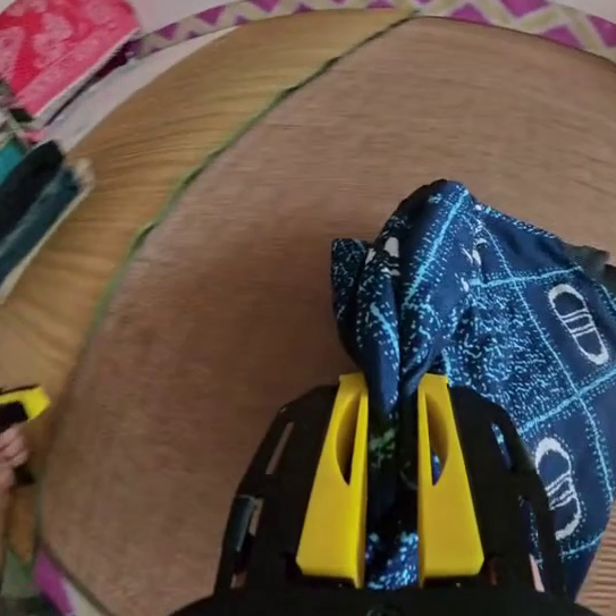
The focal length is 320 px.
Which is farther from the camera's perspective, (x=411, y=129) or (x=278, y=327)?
(x=411, y=129)

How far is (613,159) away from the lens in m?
0.511

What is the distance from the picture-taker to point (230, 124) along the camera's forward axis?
0.839 metres

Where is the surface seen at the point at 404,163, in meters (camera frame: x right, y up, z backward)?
(0.174, 0.292, -0.594)

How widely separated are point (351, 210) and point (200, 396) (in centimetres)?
38.2

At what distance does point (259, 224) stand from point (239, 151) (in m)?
0.284

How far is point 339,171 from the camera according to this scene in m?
0.616

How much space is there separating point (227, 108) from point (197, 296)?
2.336 feet

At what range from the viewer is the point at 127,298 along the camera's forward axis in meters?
0.583

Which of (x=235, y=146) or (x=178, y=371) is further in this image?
(x=235, y=146)

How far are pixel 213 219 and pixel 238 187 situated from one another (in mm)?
91

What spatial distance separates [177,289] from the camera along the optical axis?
1.812ft

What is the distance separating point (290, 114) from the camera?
2.607 feet

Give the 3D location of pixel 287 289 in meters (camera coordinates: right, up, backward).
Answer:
(-0.031, 0.027, -0.485)

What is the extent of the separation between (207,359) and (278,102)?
2.507ft

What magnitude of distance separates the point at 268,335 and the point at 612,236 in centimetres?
62.6

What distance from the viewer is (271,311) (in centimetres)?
47.1

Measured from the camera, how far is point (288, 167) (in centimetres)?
66.0

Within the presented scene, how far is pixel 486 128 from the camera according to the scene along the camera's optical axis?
0.623 metres

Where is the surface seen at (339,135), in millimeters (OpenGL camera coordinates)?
(52, 392, -689)
